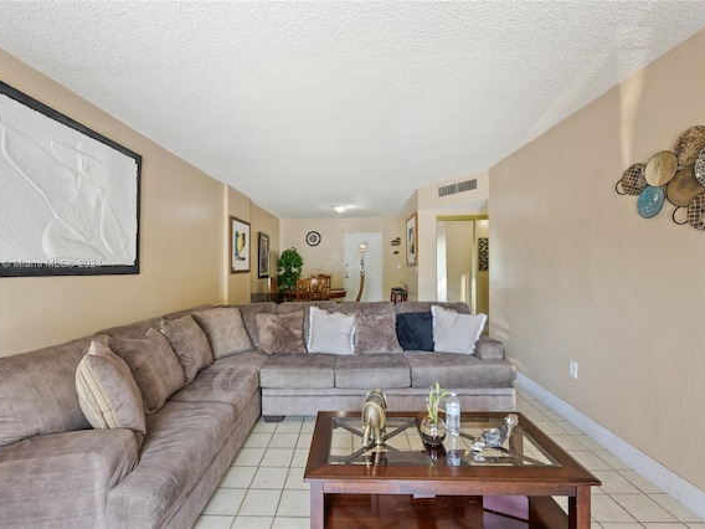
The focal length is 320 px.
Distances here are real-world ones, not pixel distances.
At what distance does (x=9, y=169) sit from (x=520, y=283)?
3827mm

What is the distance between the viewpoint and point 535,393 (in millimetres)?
3011

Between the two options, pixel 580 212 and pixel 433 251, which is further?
pixel 433 251

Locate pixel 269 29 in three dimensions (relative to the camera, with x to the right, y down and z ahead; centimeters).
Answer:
(-39, -109, 147)

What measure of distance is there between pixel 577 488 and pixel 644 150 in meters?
1.90

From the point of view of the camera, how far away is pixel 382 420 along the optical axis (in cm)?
149

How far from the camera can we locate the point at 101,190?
2077 millimetres

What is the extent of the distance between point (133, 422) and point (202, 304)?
213 centimetres

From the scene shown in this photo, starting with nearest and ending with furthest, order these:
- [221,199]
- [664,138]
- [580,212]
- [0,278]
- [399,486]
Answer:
1. [399,486]
2. [0,278]
3. [664,138]
4. [580,212]
5. [221,199]

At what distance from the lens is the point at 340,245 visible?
7.48m

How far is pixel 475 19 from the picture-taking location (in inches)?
58.0

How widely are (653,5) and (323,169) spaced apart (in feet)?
9.13

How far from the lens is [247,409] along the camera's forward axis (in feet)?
7.27

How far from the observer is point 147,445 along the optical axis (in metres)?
1.40

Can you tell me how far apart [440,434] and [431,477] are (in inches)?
9.9

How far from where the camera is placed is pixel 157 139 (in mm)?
2694

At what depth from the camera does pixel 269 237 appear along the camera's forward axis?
6428 mm

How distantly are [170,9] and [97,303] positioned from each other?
1.79 meters

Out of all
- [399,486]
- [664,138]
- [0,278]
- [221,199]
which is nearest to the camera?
[399,486]

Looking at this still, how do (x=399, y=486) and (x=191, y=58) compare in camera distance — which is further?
(x=191, y=58)

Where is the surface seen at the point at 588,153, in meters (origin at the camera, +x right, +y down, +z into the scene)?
(1.68, -0.79, 2.37)

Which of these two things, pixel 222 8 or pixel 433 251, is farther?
pixel 433 251

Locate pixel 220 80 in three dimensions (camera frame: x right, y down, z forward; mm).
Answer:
(-785, -1088, 1870)
